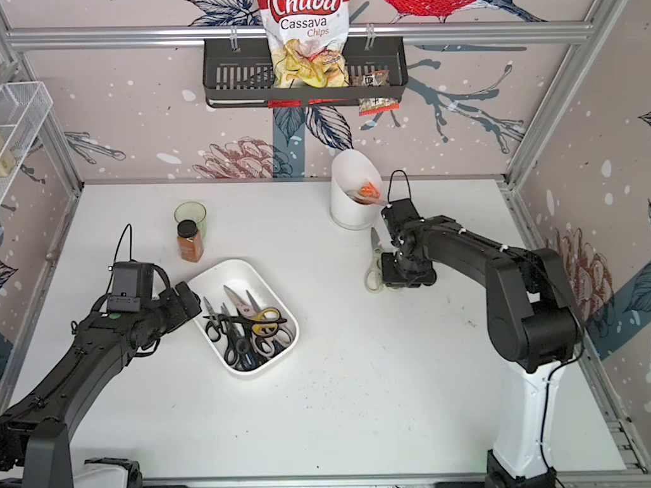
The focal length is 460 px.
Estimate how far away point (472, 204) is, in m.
1.19
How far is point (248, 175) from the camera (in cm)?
127.2
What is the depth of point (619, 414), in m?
0.89
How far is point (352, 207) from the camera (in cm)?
104.2
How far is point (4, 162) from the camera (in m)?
0.79
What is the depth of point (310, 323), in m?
0.97
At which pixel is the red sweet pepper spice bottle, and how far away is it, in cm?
(190, 240), 101.4 cm
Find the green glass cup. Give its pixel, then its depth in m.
(186, 211), 1.096 m
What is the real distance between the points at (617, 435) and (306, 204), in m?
0.79
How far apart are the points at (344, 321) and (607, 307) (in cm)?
53.9
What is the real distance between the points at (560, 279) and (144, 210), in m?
0.91
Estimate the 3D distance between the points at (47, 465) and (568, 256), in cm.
110.6
